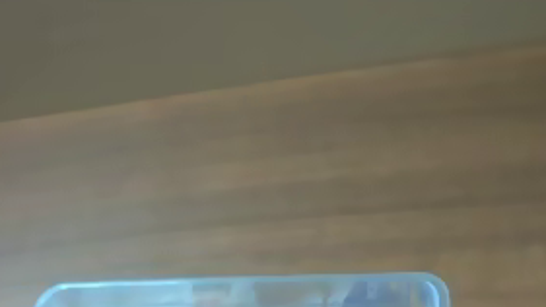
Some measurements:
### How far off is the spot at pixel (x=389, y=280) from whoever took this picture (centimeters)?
Roughly 41.9 centimeters

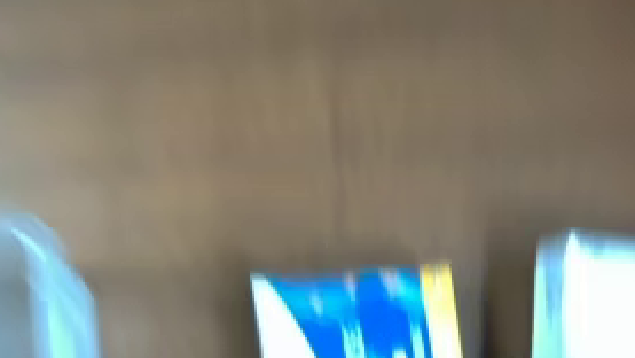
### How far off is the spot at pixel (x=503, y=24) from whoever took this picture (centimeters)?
Roughly 39.0 centimeters

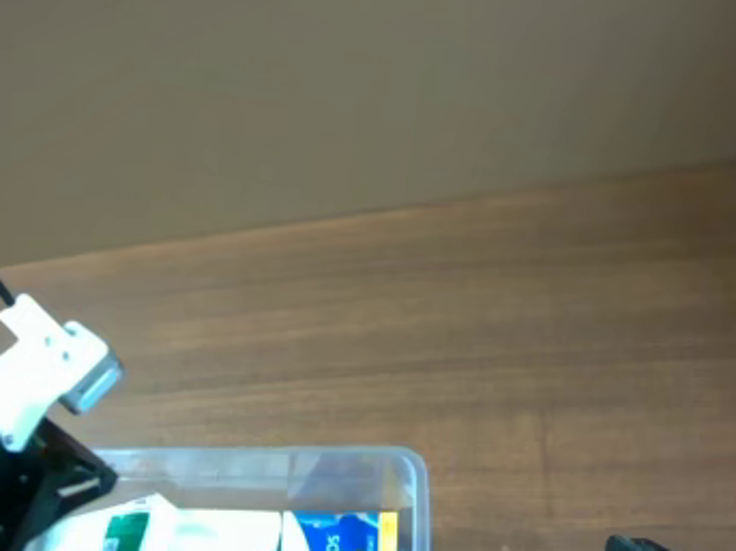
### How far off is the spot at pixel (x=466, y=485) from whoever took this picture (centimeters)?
Roughly 51.8 centimeters

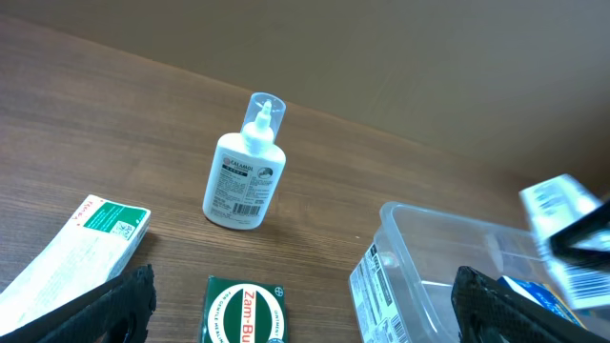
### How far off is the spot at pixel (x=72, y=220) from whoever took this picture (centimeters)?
Roughly 23.0 centimeters

